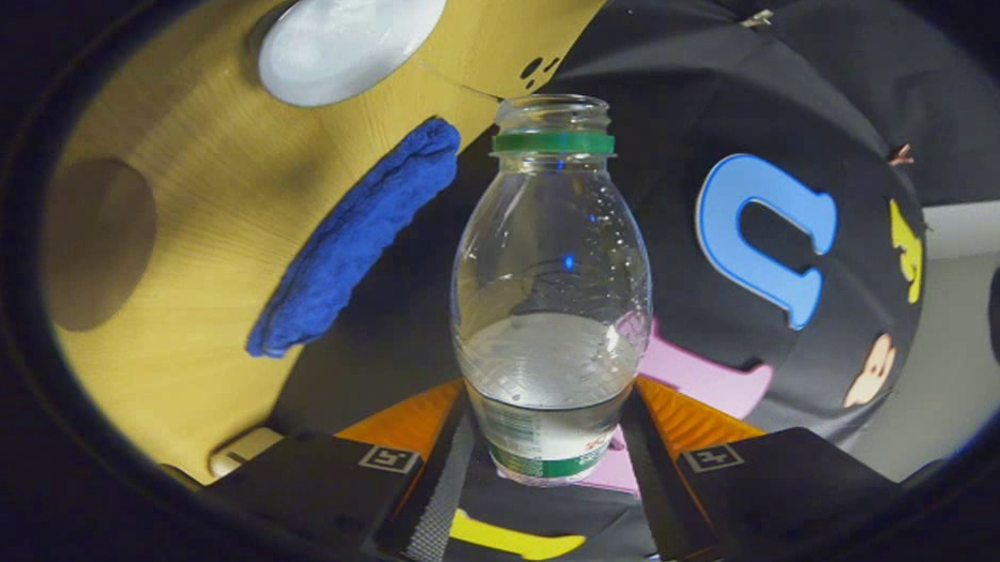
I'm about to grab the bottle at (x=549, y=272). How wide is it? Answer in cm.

5.7 cm

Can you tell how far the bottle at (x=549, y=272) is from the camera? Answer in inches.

3.4 in

